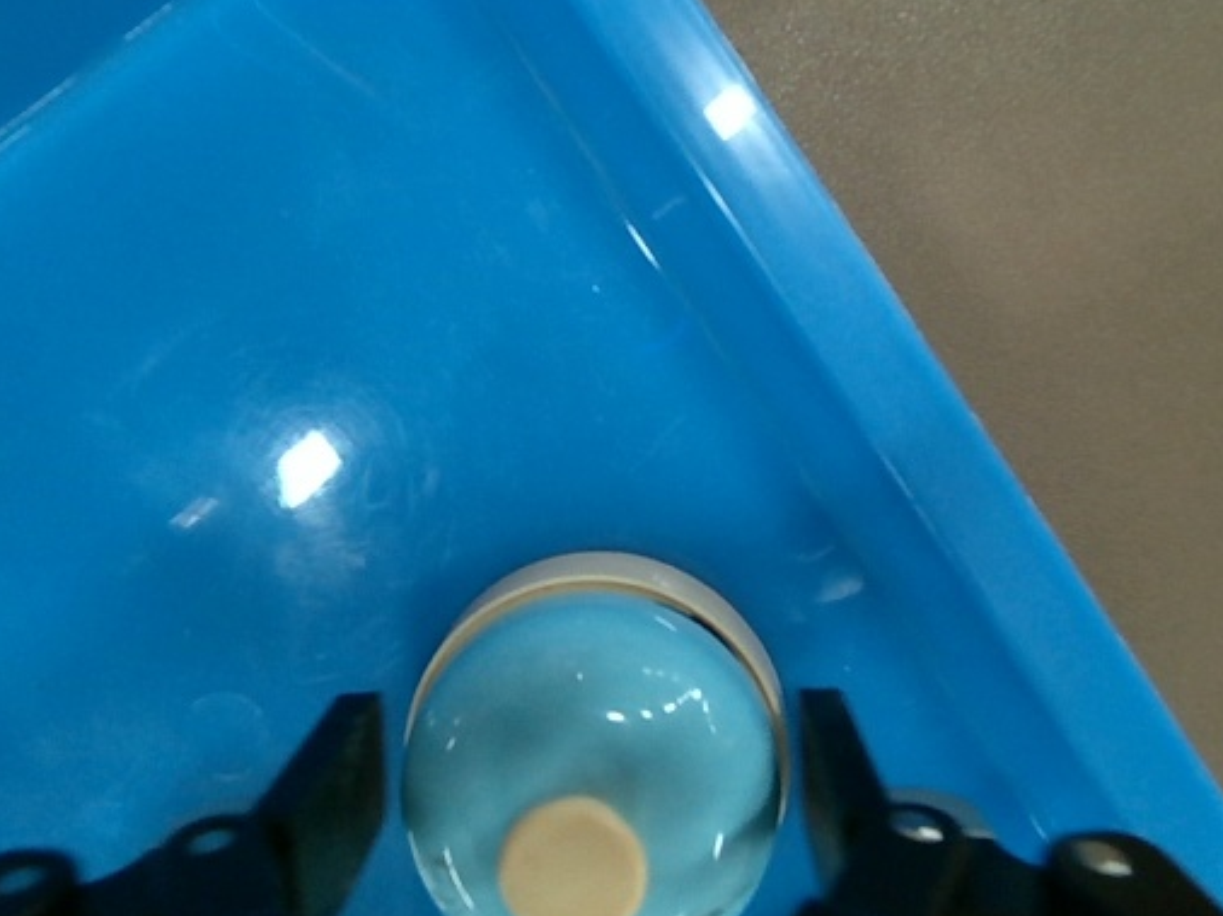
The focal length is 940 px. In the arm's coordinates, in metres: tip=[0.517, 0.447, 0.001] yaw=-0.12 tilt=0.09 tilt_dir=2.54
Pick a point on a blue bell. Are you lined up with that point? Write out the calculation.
Blue bell: at (598, 781)
Spot straight below the gripper: (589, 726)
Gap right in the image ~ 0.006 m
Gap up in the image ~ 0.009 m, after correcting for the viewing angle (in raw pixels, the point is below the landing spot)
Image right, in the arm's axes = (cos(yaw), sin(yaw)) = (cos(-0.12), sin(-0.12)) = (0.993, -0.120)
Image up, in the arm's axes = (-sin(yaw), cos(yaw)) = (0.120, 0.993)
Move = gap right * image right + gap up * image up = 0.006 * (0.993, -0.120) + 0.009 * (0.120, 0.993) = (0.007, 0.008) m
New position = tip + move = (0.517, 0.447) + (0.007, 0.008) = (0.524, 0.455) m
Distance to move = sqrt(0.007**2 + 0.008**2) = 0.011 m
Lined up (within 0.02 m)? 0.011 < 0.02, so yes
